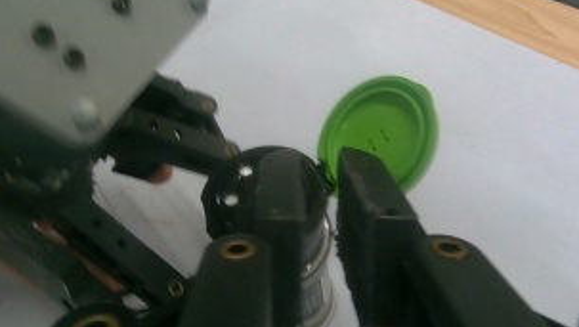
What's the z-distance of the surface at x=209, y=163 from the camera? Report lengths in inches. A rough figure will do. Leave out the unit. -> 7
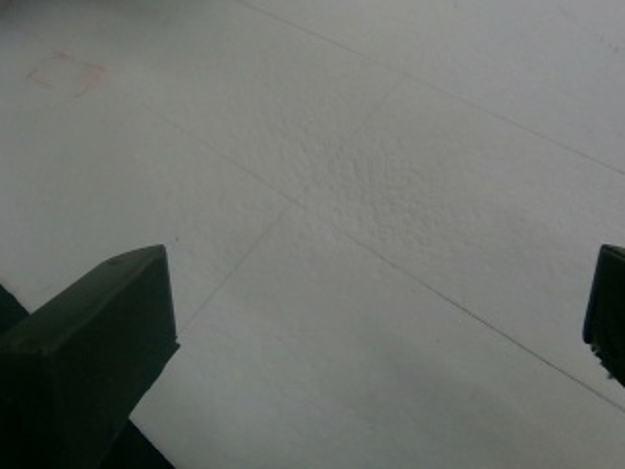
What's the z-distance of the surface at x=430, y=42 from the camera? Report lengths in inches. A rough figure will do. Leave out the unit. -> 9
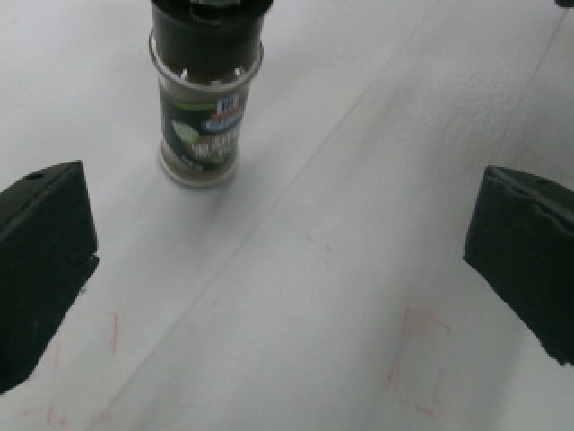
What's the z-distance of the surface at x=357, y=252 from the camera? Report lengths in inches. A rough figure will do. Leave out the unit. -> 8
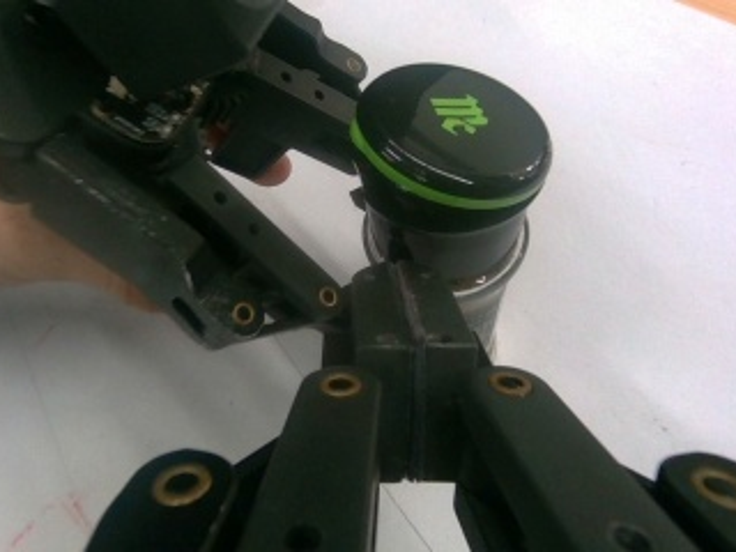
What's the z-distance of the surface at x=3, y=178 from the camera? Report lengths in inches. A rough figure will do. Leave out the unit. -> 4
